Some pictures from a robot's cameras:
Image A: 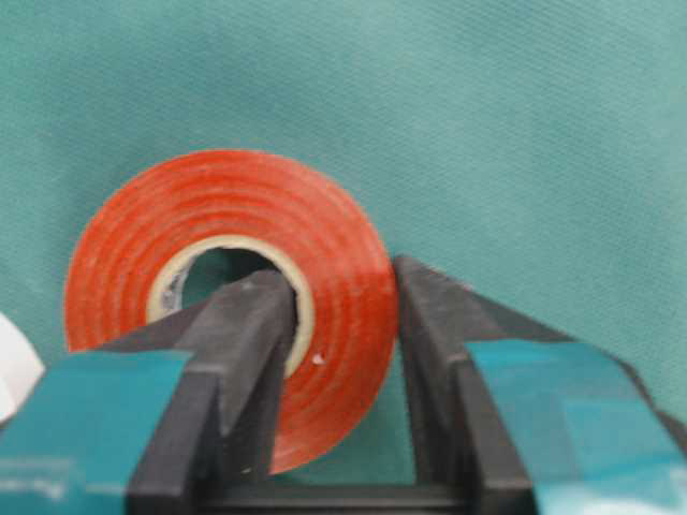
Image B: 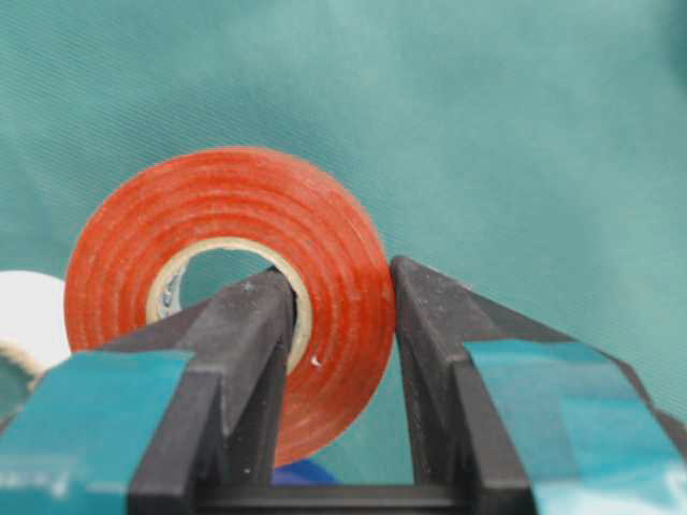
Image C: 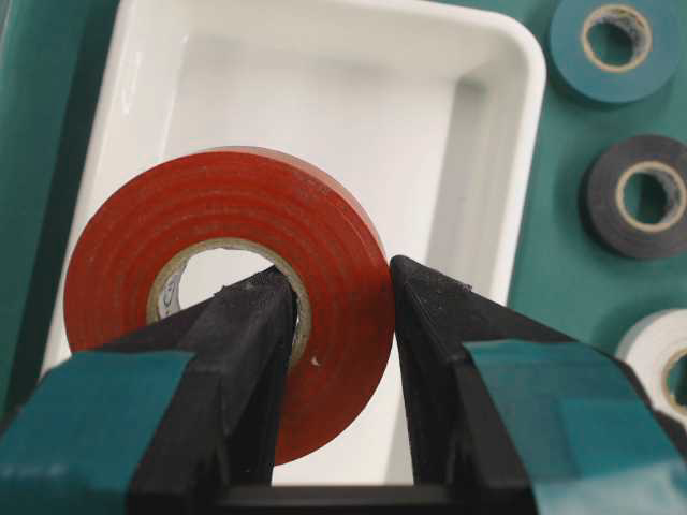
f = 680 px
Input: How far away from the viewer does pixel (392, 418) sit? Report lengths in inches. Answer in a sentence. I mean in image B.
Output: In camera coordinates, pixel (392, 418) has a depth of 9.0 inches.
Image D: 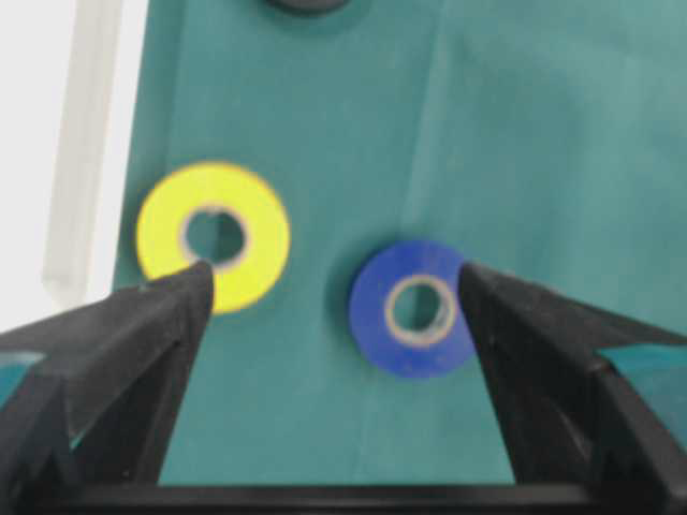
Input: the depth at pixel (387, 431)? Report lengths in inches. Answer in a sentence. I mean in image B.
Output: Measured from the camera, pixel (387, 431) is 9.0 inches away.
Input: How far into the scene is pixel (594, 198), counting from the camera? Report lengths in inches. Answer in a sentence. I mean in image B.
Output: Pixel (594, 198) lies at roughly 8.6 inches from the camera.
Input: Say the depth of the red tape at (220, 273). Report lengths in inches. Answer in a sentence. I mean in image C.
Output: The distance between the camera and the red tape at (220, 273) comes out to 15.4 inches.
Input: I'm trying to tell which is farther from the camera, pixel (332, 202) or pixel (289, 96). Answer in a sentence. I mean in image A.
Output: Between pixel (289, 96) and pixel (332, 202), the one that lies farther from the camera is pixel (289, 96).
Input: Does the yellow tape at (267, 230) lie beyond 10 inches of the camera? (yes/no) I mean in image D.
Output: Yes
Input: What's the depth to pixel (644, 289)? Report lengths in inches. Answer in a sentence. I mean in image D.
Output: By my estimate, pixel (644, 289) is 15.7 inches from the camera.
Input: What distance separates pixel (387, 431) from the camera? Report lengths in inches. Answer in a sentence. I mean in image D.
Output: Relative to the camera, pixel (387, 431) sits at a depth of 15.1 inches.
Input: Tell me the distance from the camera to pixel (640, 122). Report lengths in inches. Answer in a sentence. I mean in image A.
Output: The distance between the camera and pixel (640, 122) comes out to 6.4 inches.
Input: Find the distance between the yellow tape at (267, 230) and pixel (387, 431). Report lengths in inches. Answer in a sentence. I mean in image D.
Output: The 3D distance between the yellow tape at (267, 230) and pixel (387, 431) comes to 5.3 inches.
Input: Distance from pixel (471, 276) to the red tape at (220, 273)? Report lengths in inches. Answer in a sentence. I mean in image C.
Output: The real-world distance between the red tape at (220, 273) and pixel (471, 276) is approximately 5.6 inches.
